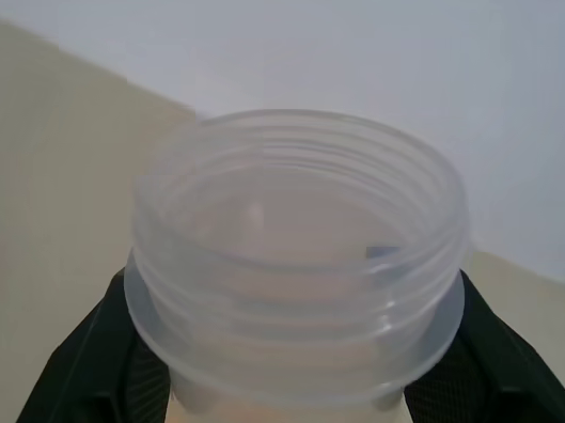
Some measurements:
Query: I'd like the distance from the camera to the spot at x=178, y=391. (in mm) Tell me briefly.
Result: The depth is 75mm.
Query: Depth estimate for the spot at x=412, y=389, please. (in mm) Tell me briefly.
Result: Roughly 77mm.
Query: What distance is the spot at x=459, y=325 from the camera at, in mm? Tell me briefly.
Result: Looks like 69mm.
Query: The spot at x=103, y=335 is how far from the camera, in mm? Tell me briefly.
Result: About 62mm from the camera.
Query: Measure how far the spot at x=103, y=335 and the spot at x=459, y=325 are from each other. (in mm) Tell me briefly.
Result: Best guess: 57mm.
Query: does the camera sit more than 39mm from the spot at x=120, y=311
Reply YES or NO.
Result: YES
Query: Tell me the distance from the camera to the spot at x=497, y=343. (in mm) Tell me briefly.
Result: The spot at x=497, y=343 sits about 68mm away.
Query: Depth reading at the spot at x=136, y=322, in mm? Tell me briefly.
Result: About 65mm.
